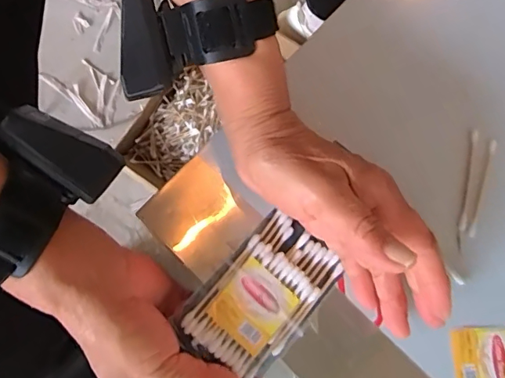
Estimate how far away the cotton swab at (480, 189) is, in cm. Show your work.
Opposite edges: (493, 139), (469, 237)
Real size ≈ 7.0 cm
Size in pixels = √((493 - 469)² + (237 - 139)²) = 101 px
Focal length ≈ 470 px
Depth = focal length × real size / size in pixels = 470 × 7.0 / 101 = 32.6 cm
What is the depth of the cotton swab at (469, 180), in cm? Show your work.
Opposite edges: (475, 129), (461, 232)
Real size ≈ 7.2 cm
Size in pixels = √((475 - 461)² + (232 - 129)²) = 104 px
Depth = focal length × real size / size in pixels = 470 × 7.2 / 104 = 32.5 cm
